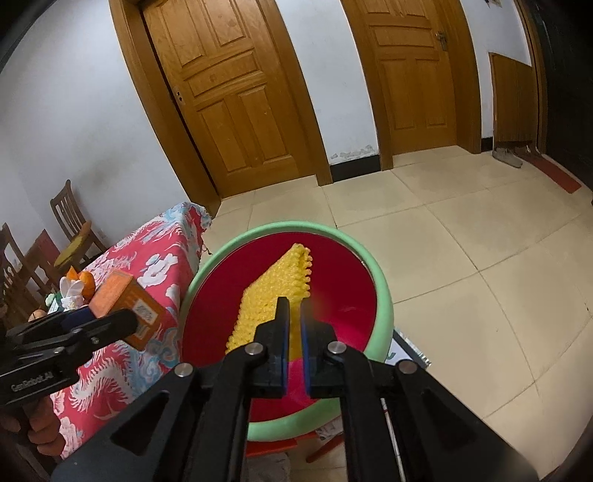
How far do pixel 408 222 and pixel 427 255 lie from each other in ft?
0.761

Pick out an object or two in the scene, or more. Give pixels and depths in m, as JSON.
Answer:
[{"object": "floor", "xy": [463, 241], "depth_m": 0.793}]

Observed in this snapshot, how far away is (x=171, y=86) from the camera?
1178 millimetres

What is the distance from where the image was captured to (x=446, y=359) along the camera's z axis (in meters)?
0.504

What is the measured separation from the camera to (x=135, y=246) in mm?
368

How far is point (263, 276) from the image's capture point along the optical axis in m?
0.183

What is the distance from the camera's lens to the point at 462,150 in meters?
1.371

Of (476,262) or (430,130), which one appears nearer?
(476,262)

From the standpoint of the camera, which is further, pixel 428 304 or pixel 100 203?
pixel 100 203

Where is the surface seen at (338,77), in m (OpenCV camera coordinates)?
(0.255, -0.960, 1.033)

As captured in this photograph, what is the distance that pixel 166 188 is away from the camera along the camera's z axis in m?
1.421

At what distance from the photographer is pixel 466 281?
0.662 m

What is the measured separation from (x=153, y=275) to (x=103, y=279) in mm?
181

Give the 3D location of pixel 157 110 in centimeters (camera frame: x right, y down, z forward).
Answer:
(-87.9, -86.9, 108.5)

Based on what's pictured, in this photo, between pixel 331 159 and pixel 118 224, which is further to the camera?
pixel 118 224

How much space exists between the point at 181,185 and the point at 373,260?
1548mm

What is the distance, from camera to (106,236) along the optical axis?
1.603 metres

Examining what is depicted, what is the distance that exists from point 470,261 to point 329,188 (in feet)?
3.151
